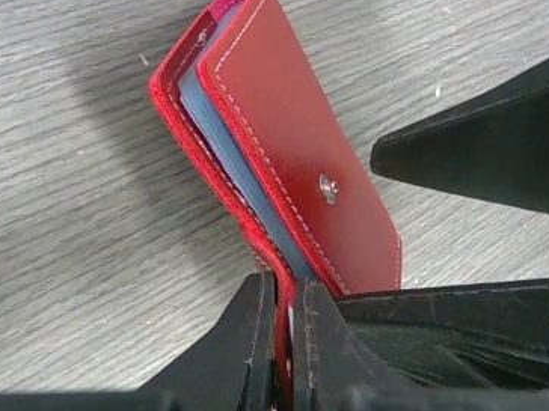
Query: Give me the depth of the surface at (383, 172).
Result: 0.204 metres
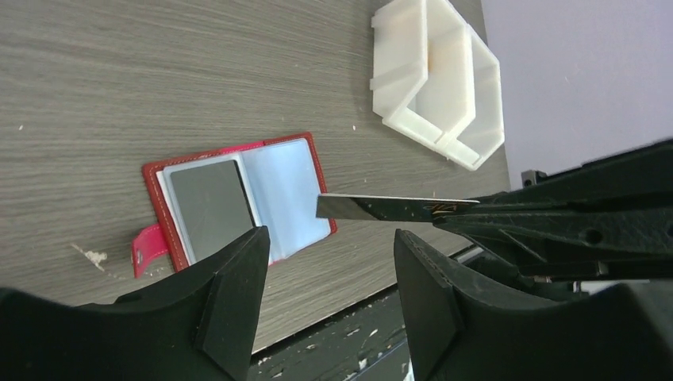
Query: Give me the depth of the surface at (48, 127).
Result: 0.198 metres
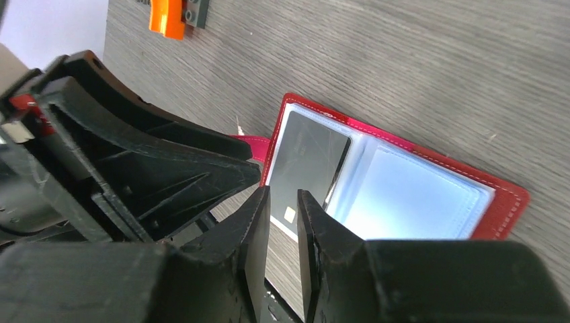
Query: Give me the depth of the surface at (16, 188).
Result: 0.140 metres
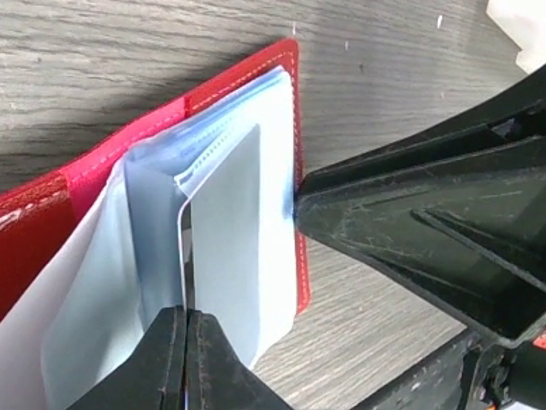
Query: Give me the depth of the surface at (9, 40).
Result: 0.120 metres
